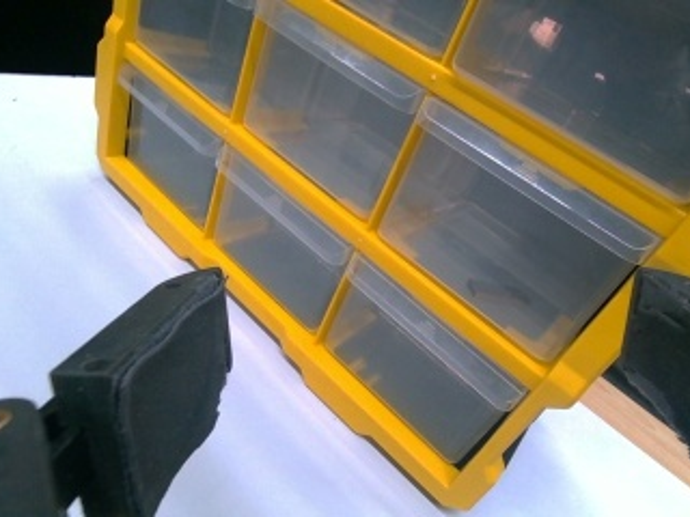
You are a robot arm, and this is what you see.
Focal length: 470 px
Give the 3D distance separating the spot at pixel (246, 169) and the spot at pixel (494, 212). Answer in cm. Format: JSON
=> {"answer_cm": 16.5}
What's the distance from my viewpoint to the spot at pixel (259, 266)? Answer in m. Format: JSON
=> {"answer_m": 0.333}
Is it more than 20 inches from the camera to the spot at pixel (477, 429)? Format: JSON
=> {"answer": false}
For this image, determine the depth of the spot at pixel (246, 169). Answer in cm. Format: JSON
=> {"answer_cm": 30.6}
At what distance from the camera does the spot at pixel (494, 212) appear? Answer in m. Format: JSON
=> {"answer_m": 0.213}
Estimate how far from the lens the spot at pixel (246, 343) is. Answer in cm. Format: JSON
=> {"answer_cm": 32.8}
